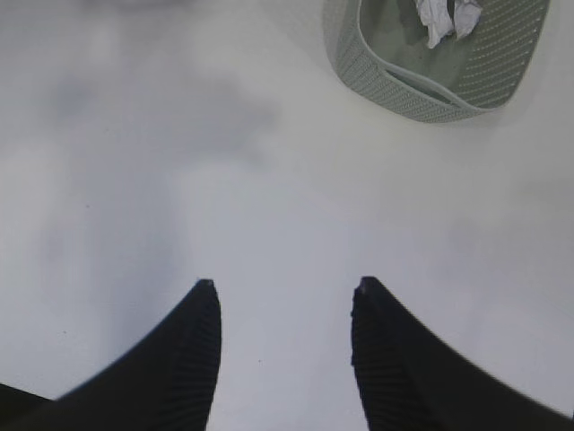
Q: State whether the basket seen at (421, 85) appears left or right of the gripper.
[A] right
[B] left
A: A
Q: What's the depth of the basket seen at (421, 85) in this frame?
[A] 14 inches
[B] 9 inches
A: A
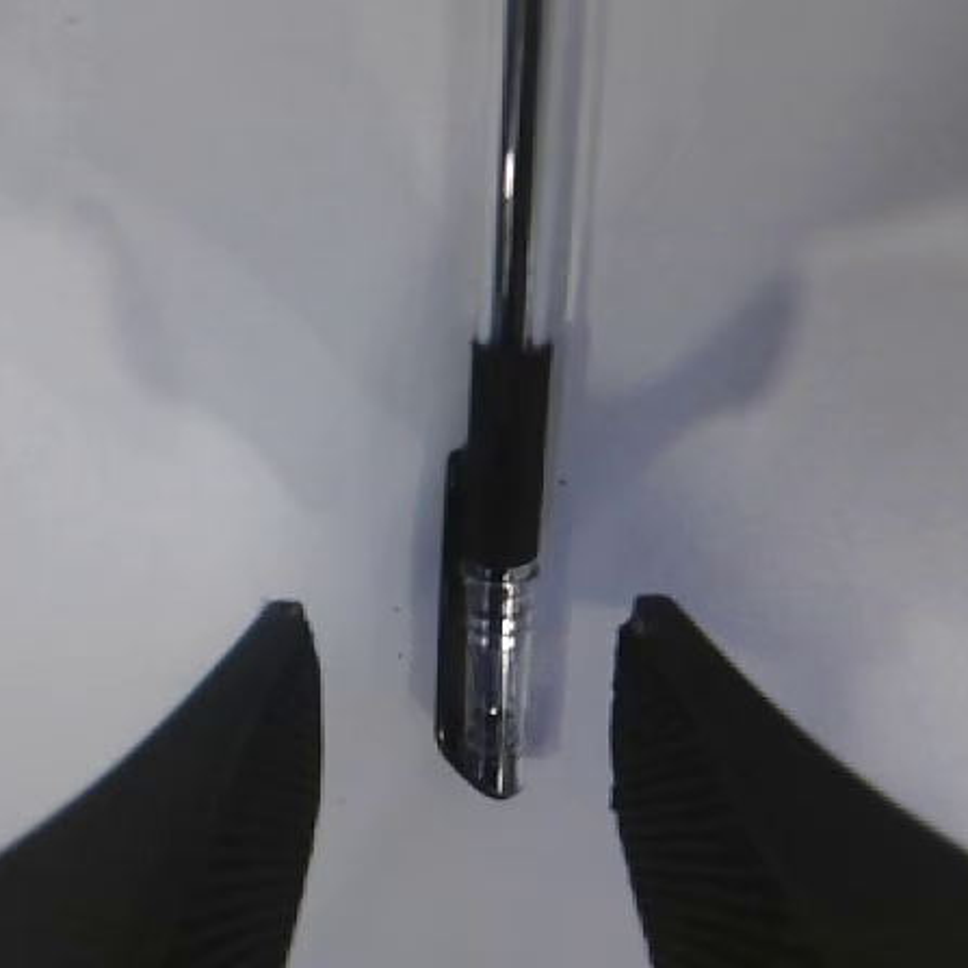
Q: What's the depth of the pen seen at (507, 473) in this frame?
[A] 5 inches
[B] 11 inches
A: A
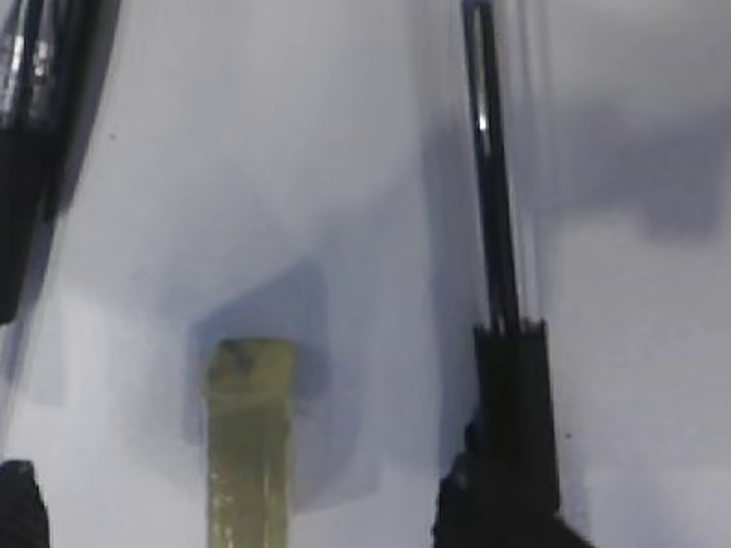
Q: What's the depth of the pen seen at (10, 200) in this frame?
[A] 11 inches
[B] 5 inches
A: B
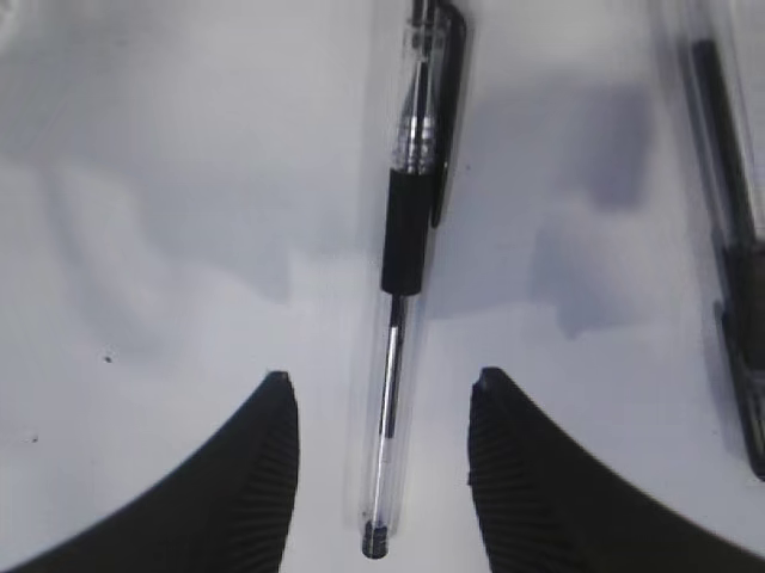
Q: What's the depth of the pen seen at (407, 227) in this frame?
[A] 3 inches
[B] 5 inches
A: B
